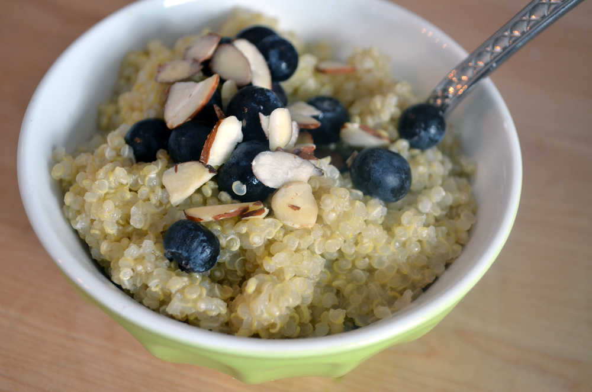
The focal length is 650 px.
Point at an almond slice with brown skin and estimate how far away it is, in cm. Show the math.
Pixel: (221, 211)
Opposite edges: (185, 215), (262, 206)
Apparent size = sqrt((262 - 185)^2 + (215 - 206)^2) = 78 px
Physical size ≈ 1.8 cm
Distance = focal length * physical size / apparent size = 650 * 1.8 / 78 = 15.0 cm
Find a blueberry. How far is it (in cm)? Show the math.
Pixel: (243, 173)
Opposite edges: (241, 201), (245, 141)
Apparent size = sqrt((245 - 241)^2 + (201 - 141)^2) = 60 px
Physical size ≈ 1.4 cm
Distance = focal length * physical size / apparent size = 650 * 1.4 / 60 = 15.2 cm
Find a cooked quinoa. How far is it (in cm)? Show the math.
Pixel: (270, 251)
Opposite edges: (66, 195), (469, 227)
Apparent size = sqrt((469 - 66)^2 + (227 - 195)^2) = 404 px
Physical size ≈ 9.7 cm
Distance = focal length * physical size / apparent size = 650 * 9.7 / 404 = 15.6 cm
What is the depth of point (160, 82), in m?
0.17
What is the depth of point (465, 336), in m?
0.18
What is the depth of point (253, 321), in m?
0.14
